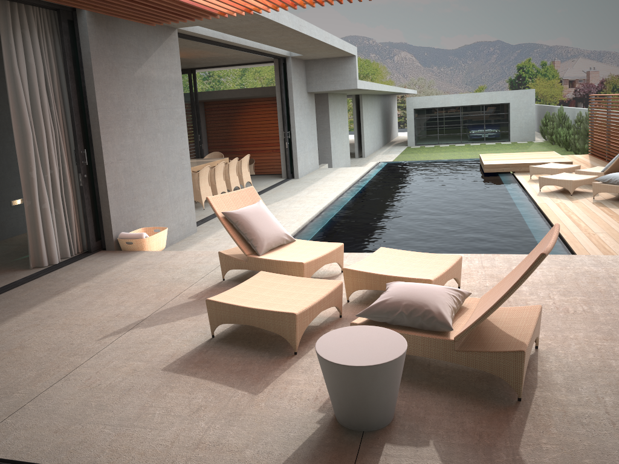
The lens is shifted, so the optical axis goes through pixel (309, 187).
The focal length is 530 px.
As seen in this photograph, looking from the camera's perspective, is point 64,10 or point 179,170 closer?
point 64,10

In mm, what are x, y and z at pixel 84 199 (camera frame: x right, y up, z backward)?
(-2737, -145, -6492)

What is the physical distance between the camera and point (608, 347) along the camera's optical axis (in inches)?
133

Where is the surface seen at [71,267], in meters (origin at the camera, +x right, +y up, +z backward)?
(-2.70, -0.91, -6.07)

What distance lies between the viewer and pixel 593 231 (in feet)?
23.9

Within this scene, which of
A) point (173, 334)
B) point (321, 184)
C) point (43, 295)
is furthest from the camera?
point (321, 184)

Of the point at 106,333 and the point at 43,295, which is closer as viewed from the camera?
the point at 106,333

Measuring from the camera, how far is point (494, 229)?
773 cm

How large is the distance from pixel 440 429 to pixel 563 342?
4.30 feet

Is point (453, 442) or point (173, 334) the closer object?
point (453, 442)

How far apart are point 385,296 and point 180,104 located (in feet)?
19.7

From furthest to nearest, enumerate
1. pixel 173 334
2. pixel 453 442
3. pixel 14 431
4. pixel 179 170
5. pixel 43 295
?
1. pixel 179 170
2. pixel 43 295
3. pixel 173 334
4. pixel 14 431
5. pixel 453 442

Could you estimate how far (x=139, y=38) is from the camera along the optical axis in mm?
7337

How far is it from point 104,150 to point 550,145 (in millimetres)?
24062

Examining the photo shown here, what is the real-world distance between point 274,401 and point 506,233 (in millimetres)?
5378

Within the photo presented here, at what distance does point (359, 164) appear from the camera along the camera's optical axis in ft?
74.5

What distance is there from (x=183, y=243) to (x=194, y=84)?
8776 millimetres

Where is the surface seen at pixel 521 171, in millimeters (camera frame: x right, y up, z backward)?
(5142, 386, -12965)

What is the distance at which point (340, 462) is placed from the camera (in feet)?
8.06

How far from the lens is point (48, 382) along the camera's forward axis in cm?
339

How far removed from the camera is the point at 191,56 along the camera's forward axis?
12533 mm

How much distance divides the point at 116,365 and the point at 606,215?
742 centimetres

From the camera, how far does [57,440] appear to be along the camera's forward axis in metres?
2.77
